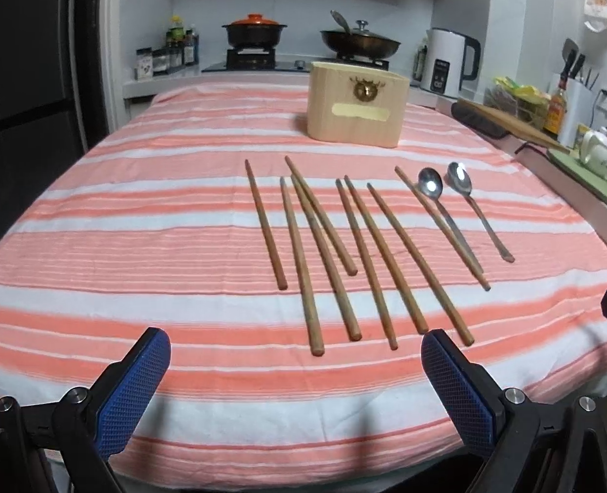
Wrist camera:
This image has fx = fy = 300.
the surface at (397, 91) depth - 43 centimetres
distance camera to the surface at (382, 209) - 32 centimetres
further back: the surface at (377, 26) or the surface at (169, 130) - The surface at (377, 26)
measured depth of the surface at (207, 367) - 16 centimetres
the surface at (311, 383) distance from viewpoint - 16 centimetres
the surface at (199, 14) camera depth - 104 centimetres
